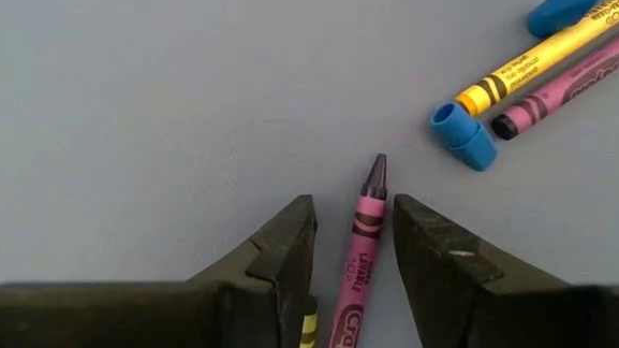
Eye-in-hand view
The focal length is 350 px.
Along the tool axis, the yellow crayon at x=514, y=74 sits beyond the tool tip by thirteen millimetres.
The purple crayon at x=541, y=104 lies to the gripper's right.
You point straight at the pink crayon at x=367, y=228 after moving three millimetres to the right and one millimetre down.
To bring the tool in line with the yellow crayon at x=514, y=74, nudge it right.
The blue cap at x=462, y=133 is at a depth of one hundred three millimetres.
